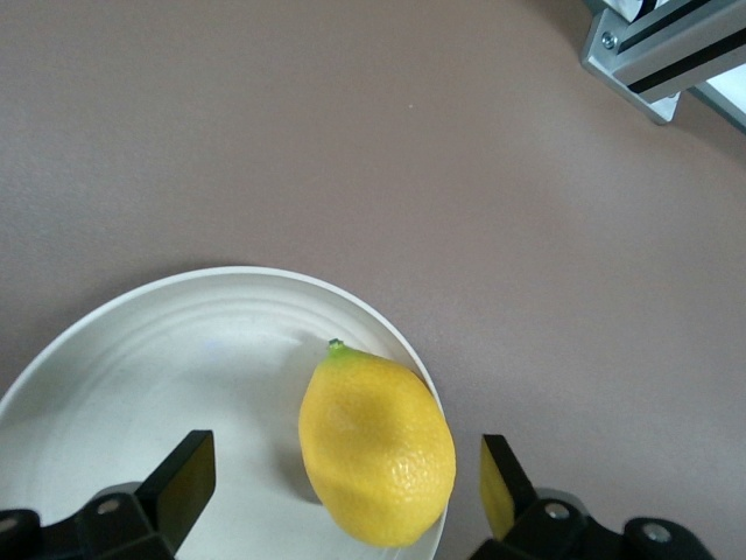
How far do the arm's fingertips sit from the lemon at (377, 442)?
1.5 cm
